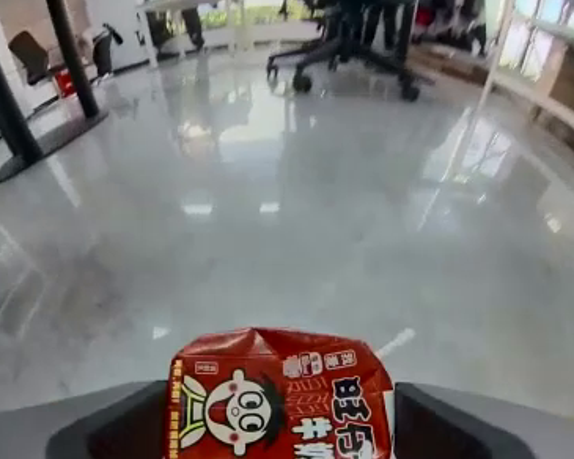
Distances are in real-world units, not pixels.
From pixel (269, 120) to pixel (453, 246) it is forty-eight centimetres.
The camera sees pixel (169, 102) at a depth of eighty centimetres.
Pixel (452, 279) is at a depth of twenty-three centimetres.
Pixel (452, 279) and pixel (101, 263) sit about forty-two centimetres from each other.
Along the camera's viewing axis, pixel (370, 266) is twenty-five centimetres out.
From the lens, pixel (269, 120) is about fifty-seven centimetres away.
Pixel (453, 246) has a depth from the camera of twenty-seven centimetres.
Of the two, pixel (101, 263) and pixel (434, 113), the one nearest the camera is pixel (101, 263).
